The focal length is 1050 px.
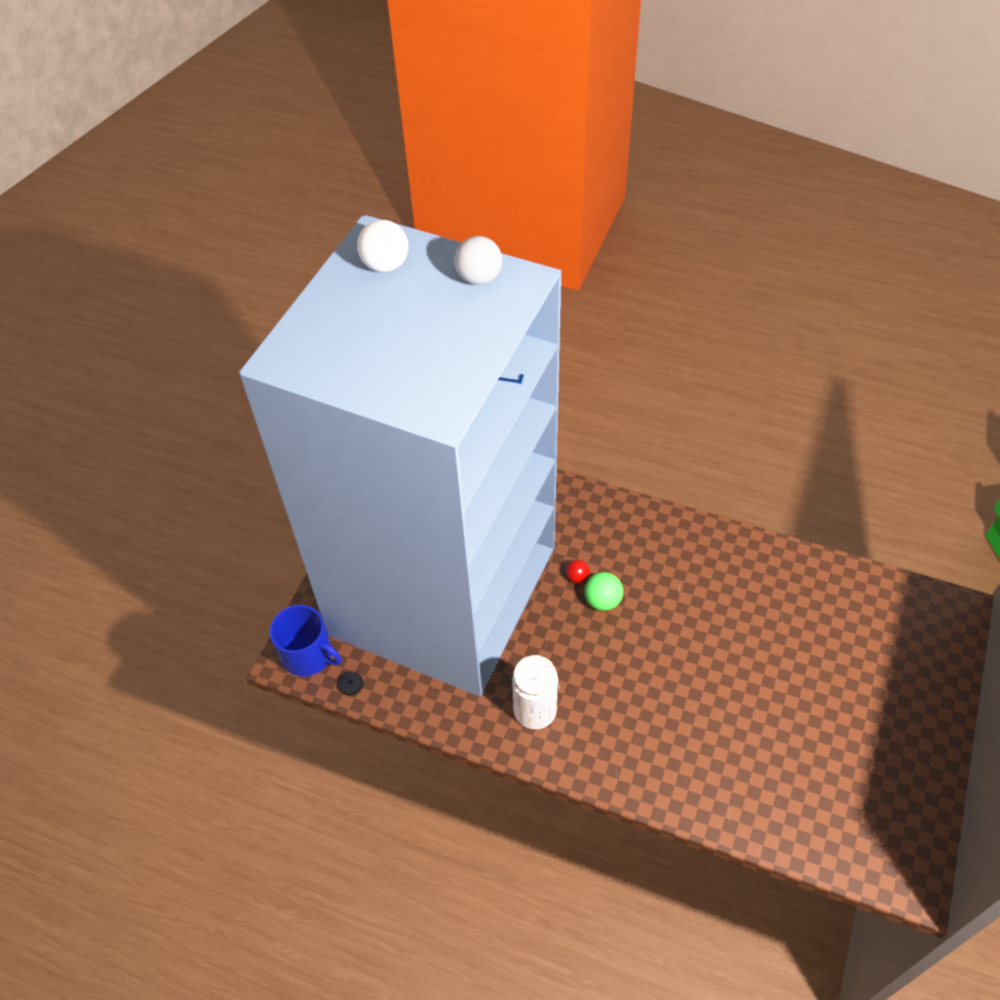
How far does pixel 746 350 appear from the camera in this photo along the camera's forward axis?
3221 millimetres

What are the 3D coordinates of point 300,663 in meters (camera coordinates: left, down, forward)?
(0.338, 0.277, 1.787)

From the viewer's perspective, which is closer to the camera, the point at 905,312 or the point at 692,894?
the point at 692,894

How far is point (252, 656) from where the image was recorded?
104.75 inches

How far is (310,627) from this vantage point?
1.863 metres

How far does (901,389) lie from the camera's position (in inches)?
122.51

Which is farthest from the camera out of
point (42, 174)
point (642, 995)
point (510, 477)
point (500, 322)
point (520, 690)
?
point (42, 174)

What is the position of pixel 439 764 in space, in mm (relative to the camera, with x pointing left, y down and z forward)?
(142, 622, 2481)

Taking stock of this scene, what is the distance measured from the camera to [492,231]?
3.329m

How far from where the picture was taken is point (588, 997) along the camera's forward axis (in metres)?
2.179

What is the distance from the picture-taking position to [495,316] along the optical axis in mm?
1364

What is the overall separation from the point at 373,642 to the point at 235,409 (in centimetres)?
153.9

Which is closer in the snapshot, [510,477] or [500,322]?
[500,322]

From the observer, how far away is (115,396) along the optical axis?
10.454ft

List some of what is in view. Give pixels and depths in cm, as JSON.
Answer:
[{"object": "jar", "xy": [534, 692], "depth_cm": 164.6}, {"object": "mug", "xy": [298, 636], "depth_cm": 186.8}]

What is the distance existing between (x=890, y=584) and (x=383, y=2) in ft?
11.787

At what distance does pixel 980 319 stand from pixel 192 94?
2.983 meters

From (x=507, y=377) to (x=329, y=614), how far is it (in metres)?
0.568
